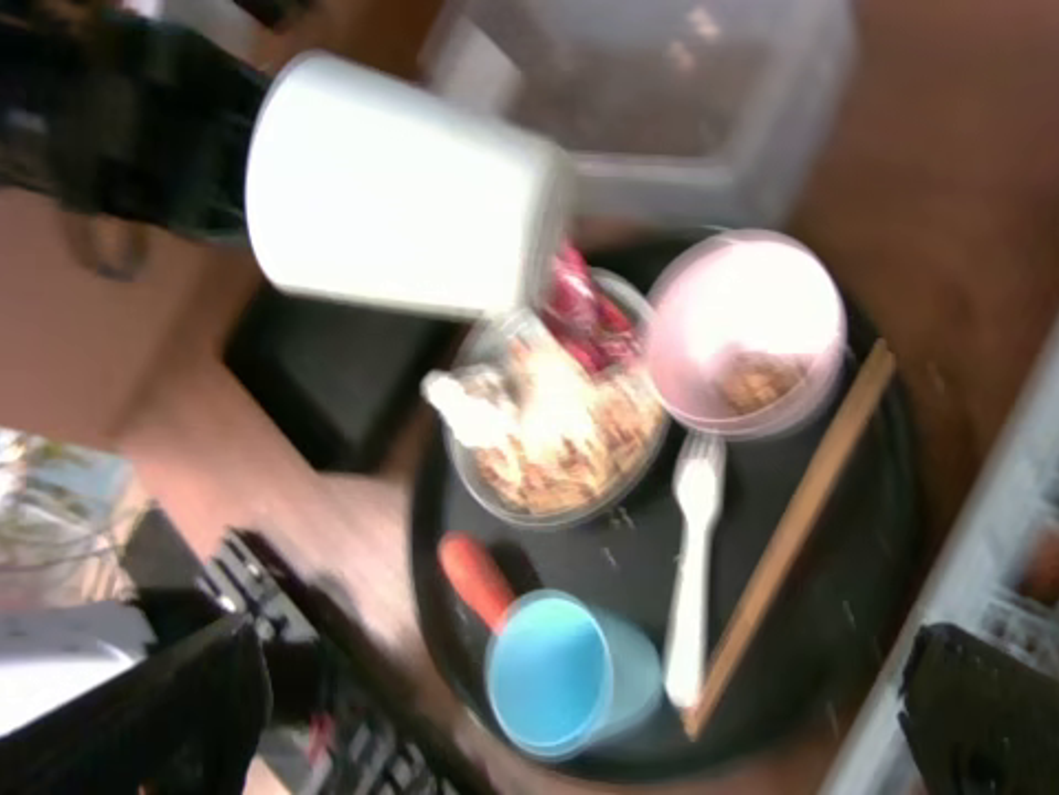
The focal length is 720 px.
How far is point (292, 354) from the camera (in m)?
0.733
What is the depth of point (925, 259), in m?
0.425
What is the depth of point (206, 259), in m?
0.902
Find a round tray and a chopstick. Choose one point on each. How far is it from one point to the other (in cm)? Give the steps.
Round tray: at (804, 676), depth: about 38.2 cm
Chopstick: at (868, 387), depth: about 40.6 cm
Difference across the image: about 16.1 cm
Depth difference = 40.6 - 38.2 = 2.4 cm
Distance = sqrt(difference across the image^2 + depth difference^2) = sqrt(16.1^2 + 2.4^2) = 16.3 cm
